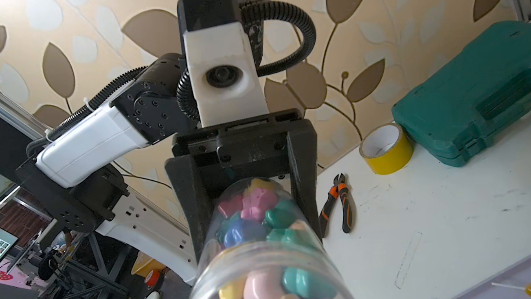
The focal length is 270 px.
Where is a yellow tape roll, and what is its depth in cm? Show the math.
Position in the image: (390, 145)
Opposite edges: (373, 129), (399, 169)
Size in the image = √((399 - 373)² + (169 - 129)²) = 48 px
Real size ≈ 9.9 cm
Distance = focal length × real size / size in the image = 270 × 9.9 / 48 = 55.7 cm
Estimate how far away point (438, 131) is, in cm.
44.8
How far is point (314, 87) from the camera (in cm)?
65.3
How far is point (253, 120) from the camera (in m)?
0.20
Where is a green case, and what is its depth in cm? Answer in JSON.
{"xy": [523, 61], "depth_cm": 41.6}
